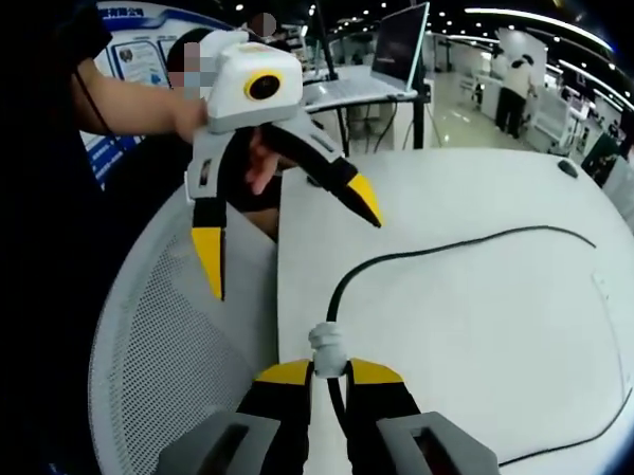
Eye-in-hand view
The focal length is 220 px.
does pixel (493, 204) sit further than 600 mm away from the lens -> Nope
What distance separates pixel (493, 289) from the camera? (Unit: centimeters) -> Roughly 22.8 cm
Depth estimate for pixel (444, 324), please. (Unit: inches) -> Roughly 8.6 in
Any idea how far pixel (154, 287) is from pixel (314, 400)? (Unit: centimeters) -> Roughly 21.0 cm
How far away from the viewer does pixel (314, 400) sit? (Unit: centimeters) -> Roughly 19.0 cm
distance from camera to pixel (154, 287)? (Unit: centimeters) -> Roughly 18.9 cm
